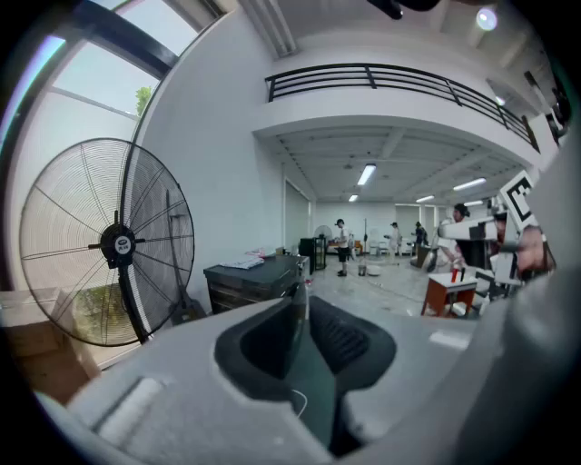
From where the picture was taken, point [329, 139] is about 211 centimetres away.
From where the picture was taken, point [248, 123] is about 149 centimetres away.
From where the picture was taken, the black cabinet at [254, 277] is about 71 centimetres away.
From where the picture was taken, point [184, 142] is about 77 centimetres away.
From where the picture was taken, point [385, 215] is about 477 centimetres away.
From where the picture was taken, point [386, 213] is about 476 centimetres away.
